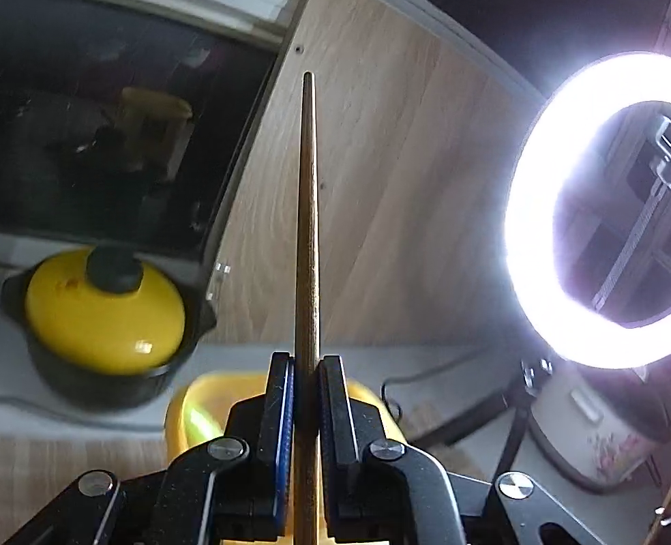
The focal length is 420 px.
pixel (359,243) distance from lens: 19.8 inches
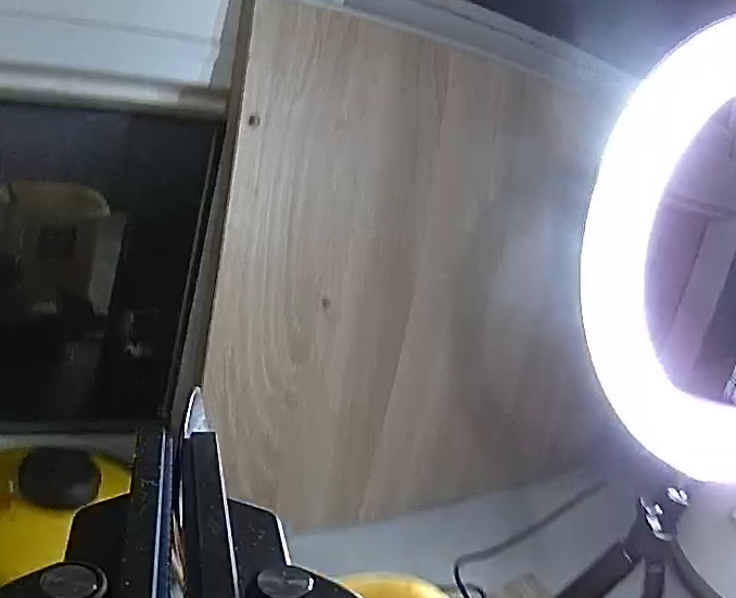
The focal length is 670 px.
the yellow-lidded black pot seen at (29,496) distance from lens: 13.2 inches
